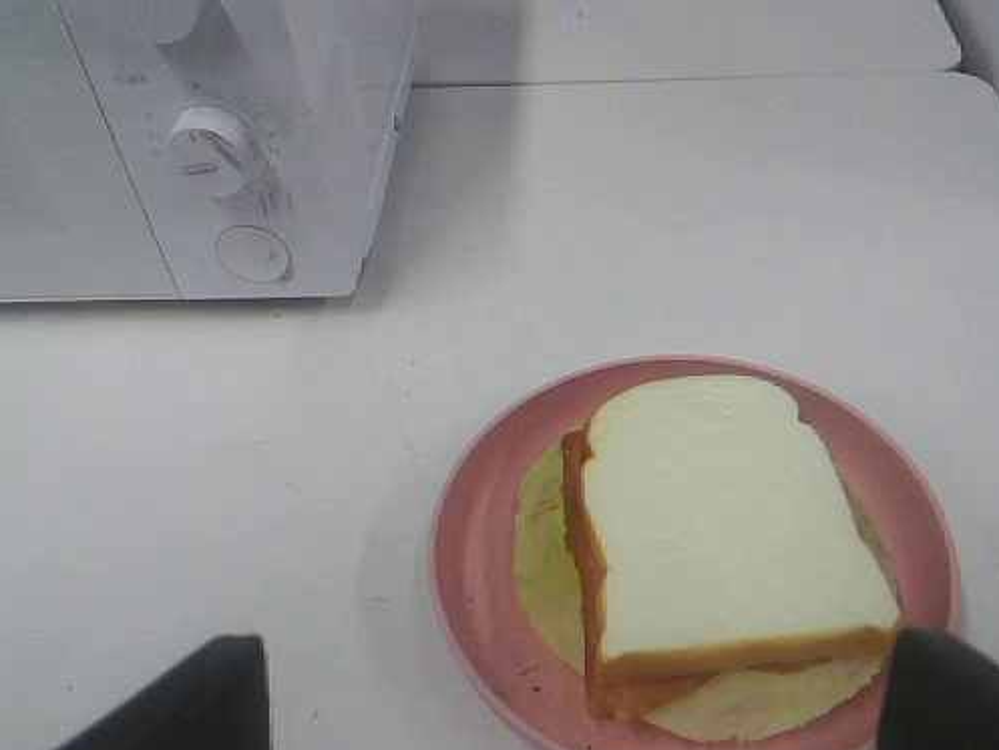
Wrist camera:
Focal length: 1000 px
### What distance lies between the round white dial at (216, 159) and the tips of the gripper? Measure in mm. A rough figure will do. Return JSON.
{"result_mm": 397}

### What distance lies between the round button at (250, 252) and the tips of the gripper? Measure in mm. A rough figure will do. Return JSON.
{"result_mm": 439}

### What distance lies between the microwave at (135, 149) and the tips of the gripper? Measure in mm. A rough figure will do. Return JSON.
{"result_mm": 432}

